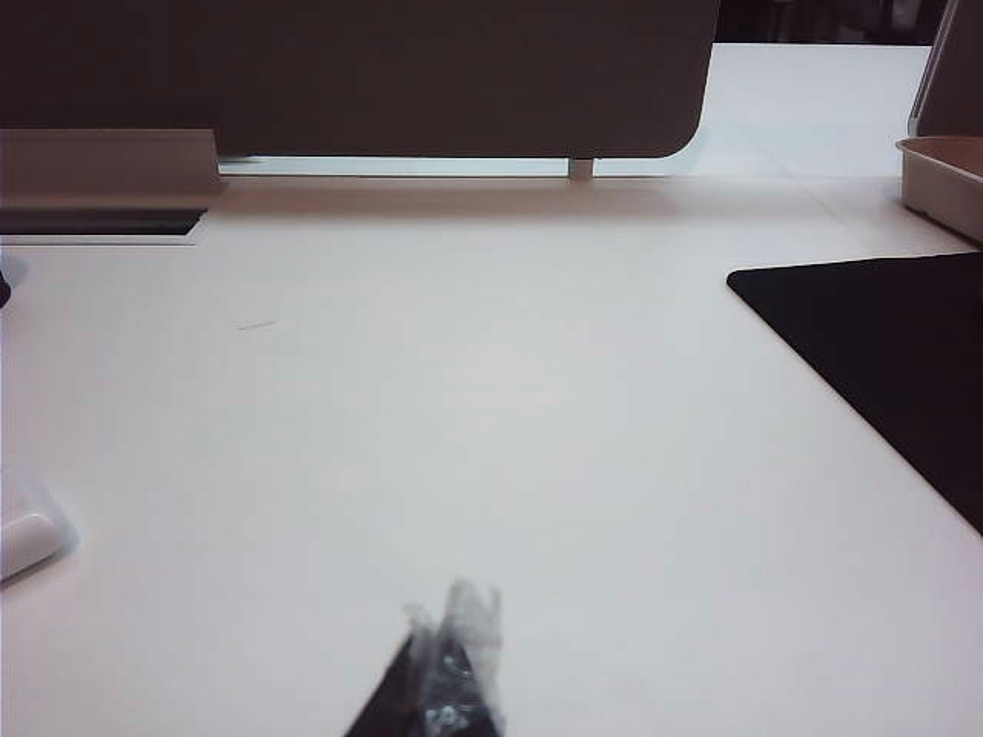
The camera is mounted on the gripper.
[request] How far does the case at 29,539 sit to either side of the jaws? Report lengths in cm.
[reply] 17.0 to the left
